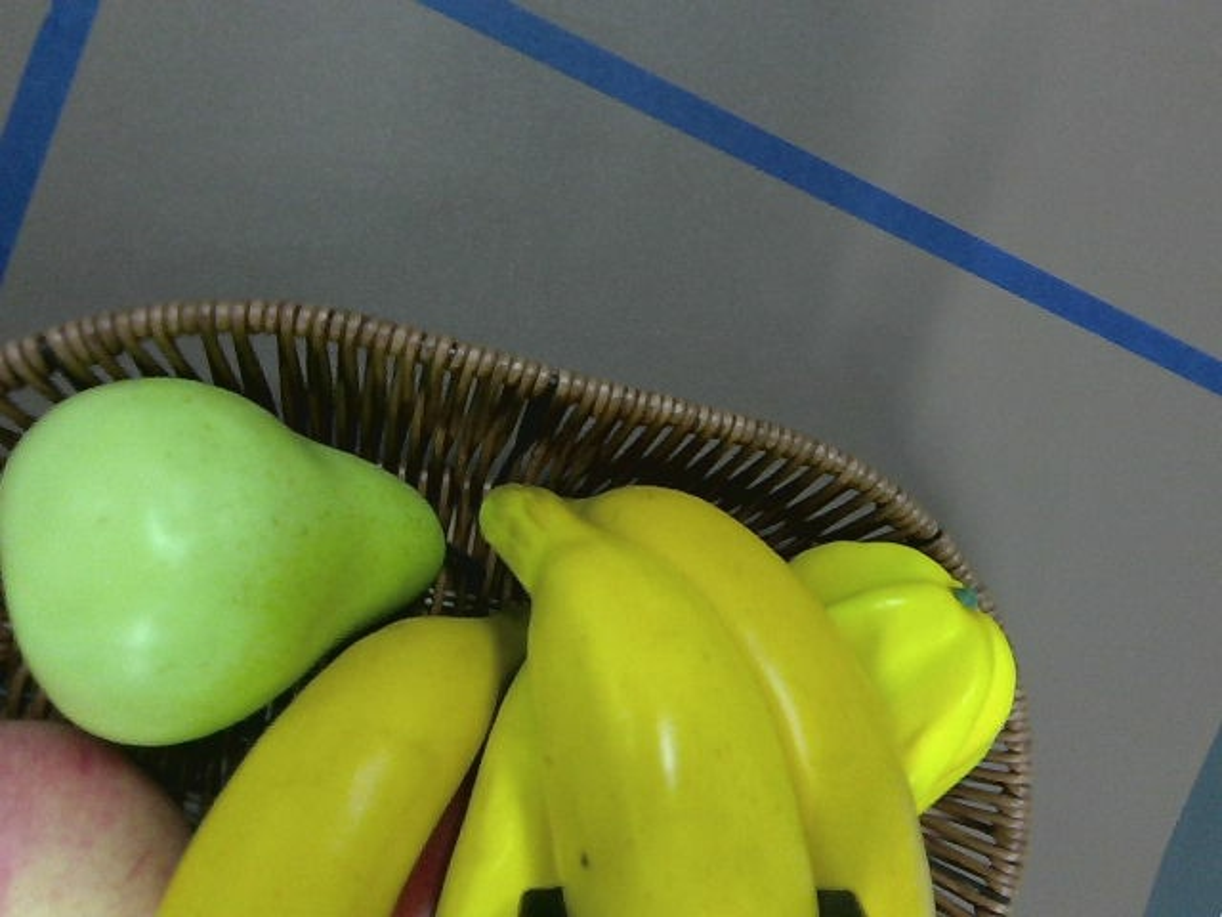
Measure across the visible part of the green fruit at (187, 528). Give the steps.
Actual span ≈ 6.7 cm
Edges: (89, 390), (294, 679)
Span in pixels = √((294 − 89)² + (679 − 390)²) = 354 px
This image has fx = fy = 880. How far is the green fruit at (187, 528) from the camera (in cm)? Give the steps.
Distance from the camera = focal length × actual span ÷ span in pixels = 880 × 6.7 ÷ 354 = 16.7 cm
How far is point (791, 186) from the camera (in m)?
0.248
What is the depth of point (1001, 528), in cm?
28.1
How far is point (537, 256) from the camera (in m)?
0.236
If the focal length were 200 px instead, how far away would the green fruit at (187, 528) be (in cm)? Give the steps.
Distance from the camera = focal length × actual span ÷ span in pixels = 200 × 6.7 ÷ 354 = 3.8 cm
